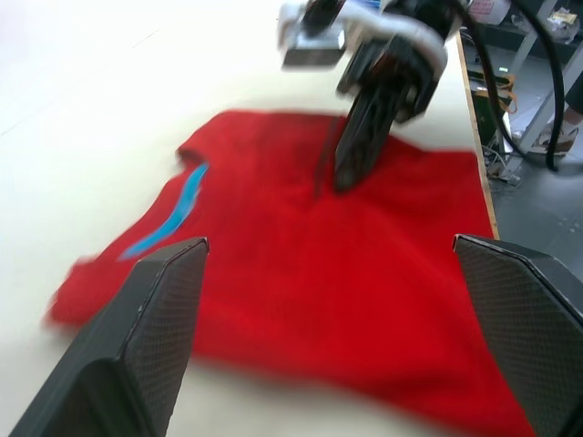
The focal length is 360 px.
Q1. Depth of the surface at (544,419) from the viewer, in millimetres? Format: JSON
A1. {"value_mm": 66}

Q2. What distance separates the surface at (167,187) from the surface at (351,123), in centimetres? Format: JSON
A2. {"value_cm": 12.2}

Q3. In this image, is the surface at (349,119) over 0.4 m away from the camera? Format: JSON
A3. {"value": false}

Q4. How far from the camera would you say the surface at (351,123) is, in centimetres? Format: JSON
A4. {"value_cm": 23.1}

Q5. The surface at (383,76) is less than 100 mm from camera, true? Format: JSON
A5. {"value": false}

